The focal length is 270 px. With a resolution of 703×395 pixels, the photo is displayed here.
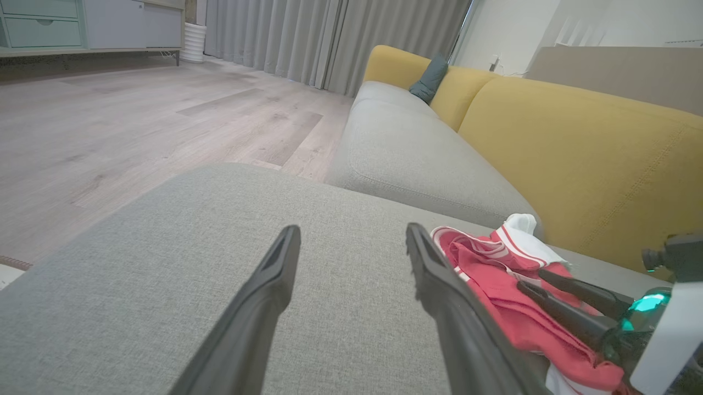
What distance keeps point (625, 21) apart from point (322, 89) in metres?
2.879

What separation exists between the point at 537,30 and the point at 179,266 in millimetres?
2159

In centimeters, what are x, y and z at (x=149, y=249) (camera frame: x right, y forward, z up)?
(-19.2, 24.9, -3.8)

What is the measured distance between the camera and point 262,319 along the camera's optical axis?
0.069 m

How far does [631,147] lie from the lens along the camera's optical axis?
1.832 ft

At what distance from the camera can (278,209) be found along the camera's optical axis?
348mm

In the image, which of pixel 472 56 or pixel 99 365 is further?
pixel 472 56

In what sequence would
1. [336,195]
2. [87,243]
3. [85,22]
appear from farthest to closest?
[85,22]
[336,195]
[87,243]

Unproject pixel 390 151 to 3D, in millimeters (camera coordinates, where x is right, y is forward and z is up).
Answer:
(106, 733, 160)

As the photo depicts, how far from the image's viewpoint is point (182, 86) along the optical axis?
6.433 ft

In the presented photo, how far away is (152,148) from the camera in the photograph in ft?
3.628

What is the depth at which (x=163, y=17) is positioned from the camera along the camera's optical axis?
2089mm

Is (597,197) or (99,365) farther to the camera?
(597,197)

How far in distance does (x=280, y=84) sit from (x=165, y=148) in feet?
7.215

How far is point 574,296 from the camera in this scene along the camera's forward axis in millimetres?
272

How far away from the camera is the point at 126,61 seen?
2146 millimetres

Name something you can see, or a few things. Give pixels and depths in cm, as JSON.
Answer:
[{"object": "garment", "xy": [494, 274], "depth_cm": 28.9}]

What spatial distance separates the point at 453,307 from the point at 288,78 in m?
3.879
